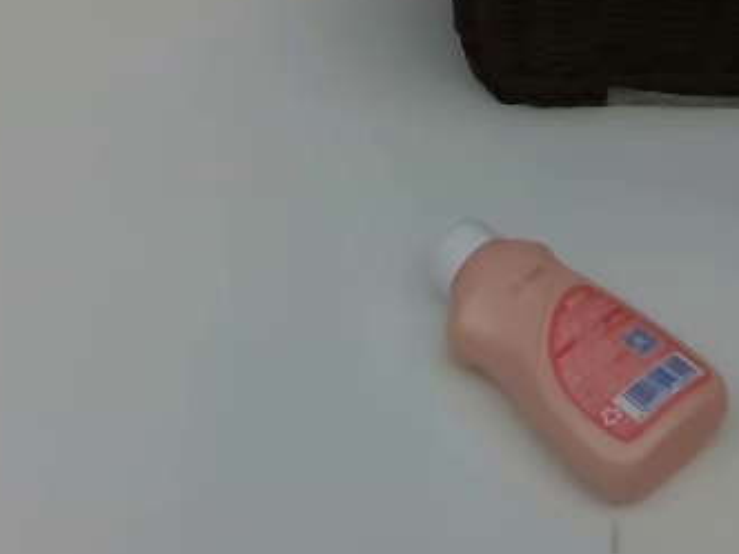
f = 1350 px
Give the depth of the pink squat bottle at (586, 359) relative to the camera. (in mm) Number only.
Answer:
414
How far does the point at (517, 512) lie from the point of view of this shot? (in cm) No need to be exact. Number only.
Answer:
42
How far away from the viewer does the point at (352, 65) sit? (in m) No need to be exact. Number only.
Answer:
0.55
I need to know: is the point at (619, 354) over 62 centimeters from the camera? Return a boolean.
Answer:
false
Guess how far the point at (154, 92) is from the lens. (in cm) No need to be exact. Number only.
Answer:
55
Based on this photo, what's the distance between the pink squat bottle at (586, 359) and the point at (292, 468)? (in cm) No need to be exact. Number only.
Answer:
10
